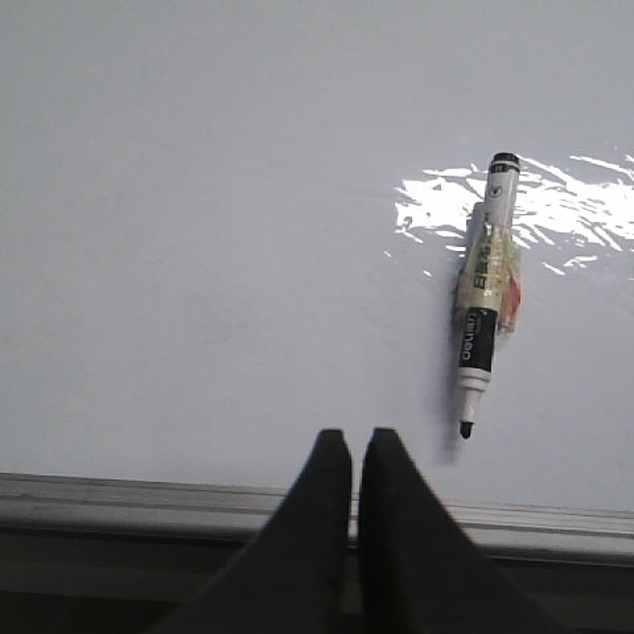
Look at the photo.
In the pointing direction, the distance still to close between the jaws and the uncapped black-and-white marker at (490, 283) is one hundred seventy-seven millimetres.
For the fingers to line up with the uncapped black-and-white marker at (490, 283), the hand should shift sixty-two millimetres right.
